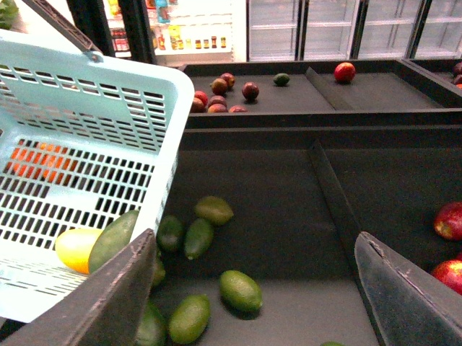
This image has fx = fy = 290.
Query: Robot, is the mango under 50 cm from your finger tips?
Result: yes
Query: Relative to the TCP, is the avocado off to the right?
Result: no
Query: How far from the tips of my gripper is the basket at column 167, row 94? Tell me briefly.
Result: Distance from the fingertips to the basket: 30.0 cm.
